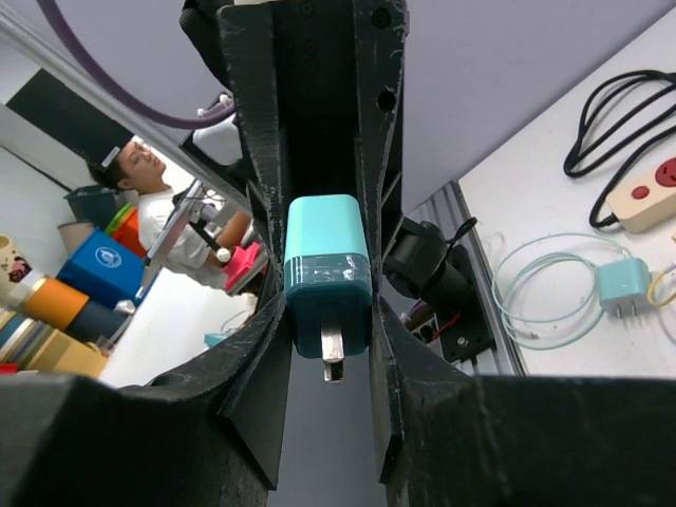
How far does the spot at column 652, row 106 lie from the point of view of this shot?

0.529m

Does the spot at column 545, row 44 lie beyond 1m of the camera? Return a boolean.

false

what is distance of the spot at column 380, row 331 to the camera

0.105m

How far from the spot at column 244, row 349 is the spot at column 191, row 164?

0.729m

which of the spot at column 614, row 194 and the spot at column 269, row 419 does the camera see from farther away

the spot at column 614, row 194

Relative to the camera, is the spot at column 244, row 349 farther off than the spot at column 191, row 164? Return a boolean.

false

